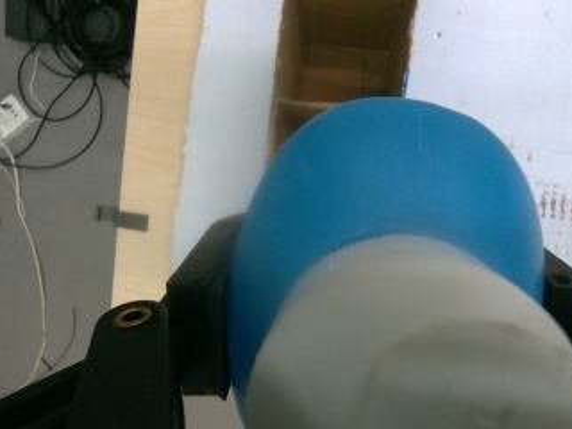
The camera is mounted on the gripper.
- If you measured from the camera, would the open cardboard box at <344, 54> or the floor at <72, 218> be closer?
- The open cardboard box.
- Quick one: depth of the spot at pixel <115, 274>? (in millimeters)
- About 526 mm.
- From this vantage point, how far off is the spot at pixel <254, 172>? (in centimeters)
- About 47.2 cm.
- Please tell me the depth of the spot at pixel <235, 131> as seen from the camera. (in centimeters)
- About 47.3 cm.
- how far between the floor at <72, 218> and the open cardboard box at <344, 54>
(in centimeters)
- About 109.2 cm.
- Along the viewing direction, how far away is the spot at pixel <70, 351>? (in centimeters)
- About 125.5 cm.
